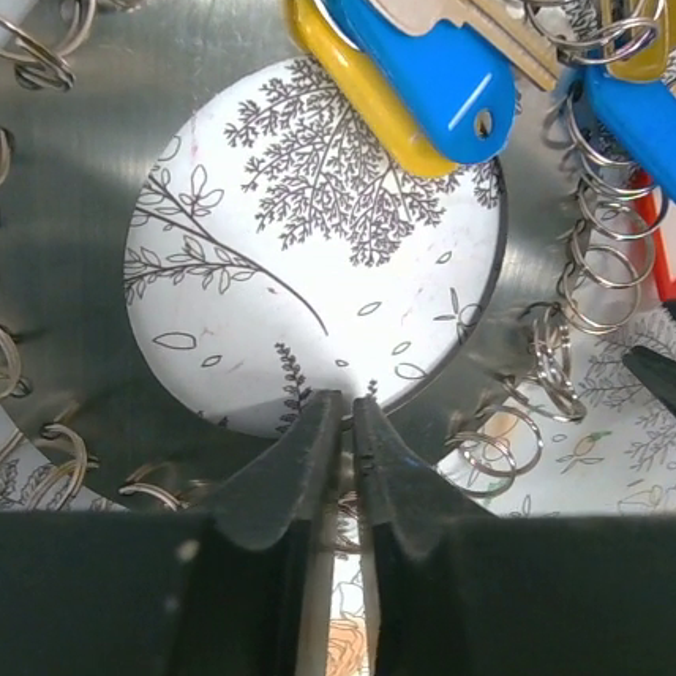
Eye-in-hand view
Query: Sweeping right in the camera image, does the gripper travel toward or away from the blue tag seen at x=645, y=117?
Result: toward
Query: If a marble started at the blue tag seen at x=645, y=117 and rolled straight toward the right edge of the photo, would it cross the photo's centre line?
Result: no
